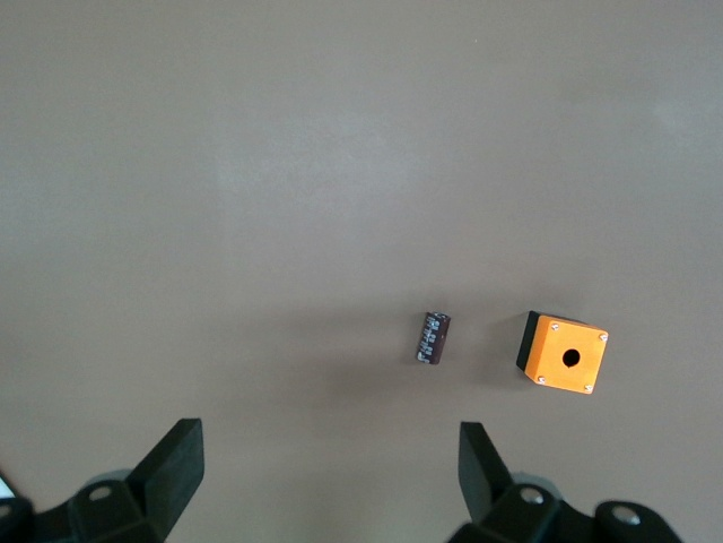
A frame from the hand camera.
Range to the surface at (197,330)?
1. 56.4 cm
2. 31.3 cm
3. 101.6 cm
1
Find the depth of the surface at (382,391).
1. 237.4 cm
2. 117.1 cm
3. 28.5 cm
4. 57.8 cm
4
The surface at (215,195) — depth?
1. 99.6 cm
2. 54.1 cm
2
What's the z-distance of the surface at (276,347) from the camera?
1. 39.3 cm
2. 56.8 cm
2
